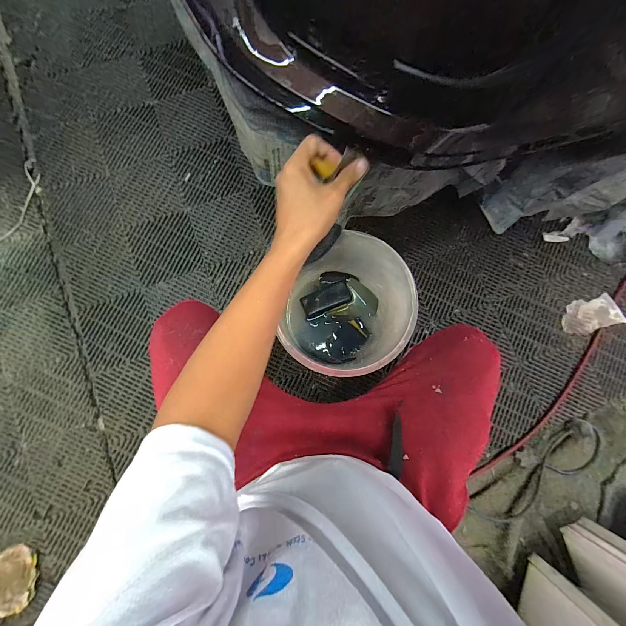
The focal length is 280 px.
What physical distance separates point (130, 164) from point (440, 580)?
46.46 inches

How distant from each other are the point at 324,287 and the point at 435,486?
540mm

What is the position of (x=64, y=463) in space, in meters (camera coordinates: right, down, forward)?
(-0.679, 0.413, 0.775)

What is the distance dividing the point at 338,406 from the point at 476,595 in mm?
295

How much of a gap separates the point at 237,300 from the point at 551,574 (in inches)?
38.19

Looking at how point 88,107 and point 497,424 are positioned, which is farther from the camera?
point 88,107

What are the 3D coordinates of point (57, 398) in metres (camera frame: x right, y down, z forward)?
(-0.727, 0.243, 0.805)

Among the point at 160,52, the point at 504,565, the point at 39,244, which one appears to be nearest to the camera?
the point at 504,565

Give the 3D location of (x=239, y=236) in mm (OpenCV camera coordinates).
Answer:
(-234, -242, 901)

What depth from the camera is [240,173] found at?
36.40 inches

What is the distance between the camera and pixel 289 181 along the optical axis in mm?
330

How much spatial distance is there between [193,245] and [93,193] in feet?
1.151

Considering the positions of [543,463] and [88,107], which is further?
[88,107]

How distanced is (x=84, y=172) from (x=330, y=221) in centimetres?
99.2

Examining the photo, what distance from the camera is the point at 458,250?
2.990ft

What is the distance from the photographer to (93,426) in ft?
2.628

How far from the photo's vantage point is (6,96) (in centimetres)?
92.6

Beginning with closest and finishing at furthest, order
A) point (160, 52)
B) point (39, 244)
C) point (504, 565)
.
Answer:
point (504, 565), point (39, 244), point (160, 52)

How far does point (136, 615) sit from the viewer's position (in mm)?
161

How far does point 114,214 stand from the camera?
87.7 centimetres

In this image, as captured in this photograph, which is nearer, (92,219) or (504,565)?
(504,565)

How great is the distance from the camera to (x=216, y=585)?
0.192 meters

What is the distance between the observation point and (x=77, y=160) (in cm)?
90.4
